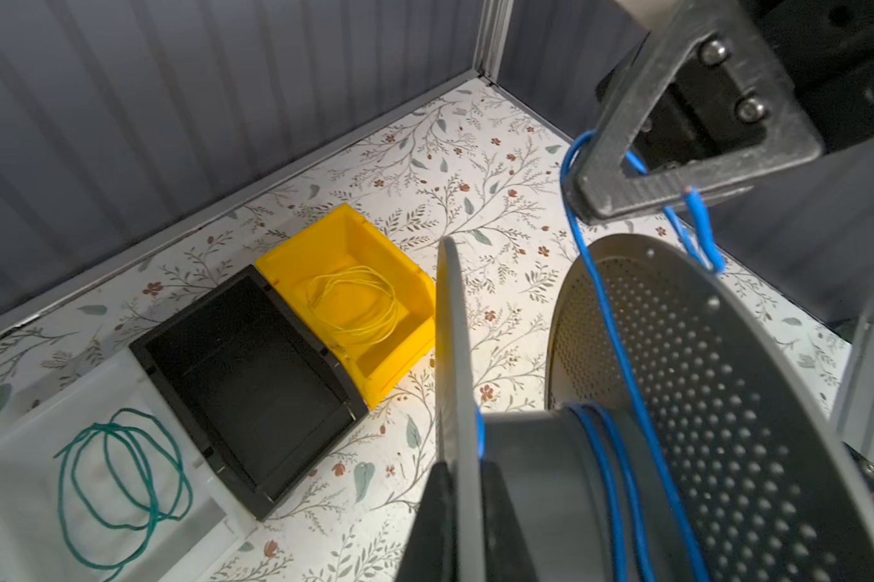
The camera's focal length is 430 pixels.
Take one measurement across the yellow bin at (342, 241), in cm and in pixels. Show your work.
Actual size: about 18.3 cm
Edge pixels: (307, 227), (415, 362)
Size in the image = sqrt((415 - 307)^2 + (362 - 227)^2) = 173 px
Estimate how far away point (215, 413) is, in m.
0.423
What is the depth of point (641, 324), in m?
0.138
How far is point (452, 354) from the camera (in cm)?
9.1
